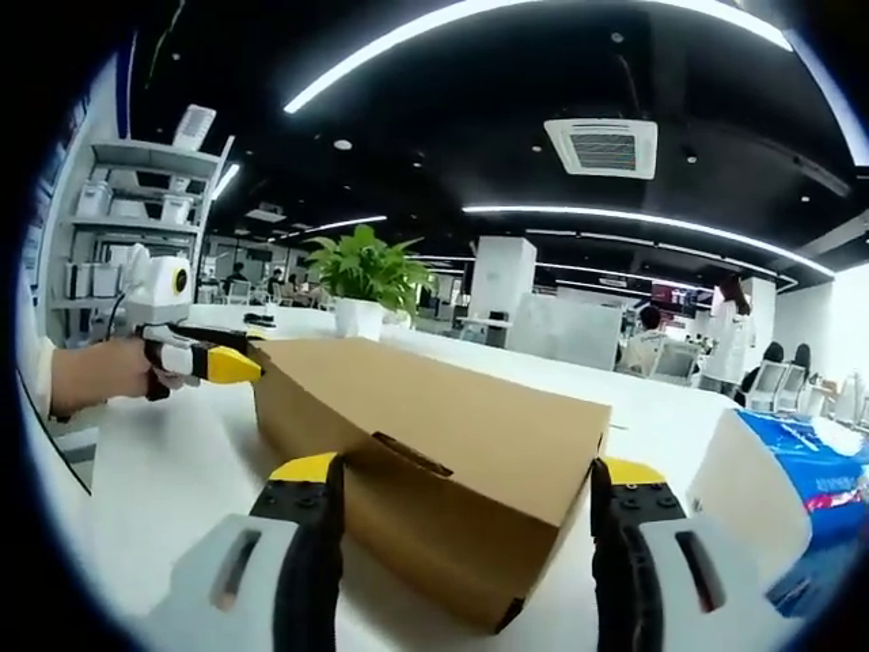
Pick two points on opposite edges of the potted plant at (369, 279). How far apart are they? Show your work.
Physical span ≈ 26.0 cm
Endpoints: (330, 294), (416, 262)
Span in pixels = √((416 − 330)² + (294 − 262)²) = 92 px
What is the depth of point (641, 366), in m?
2.169
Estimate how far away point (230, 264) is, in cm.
441.7
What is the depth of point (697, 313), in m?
2.534
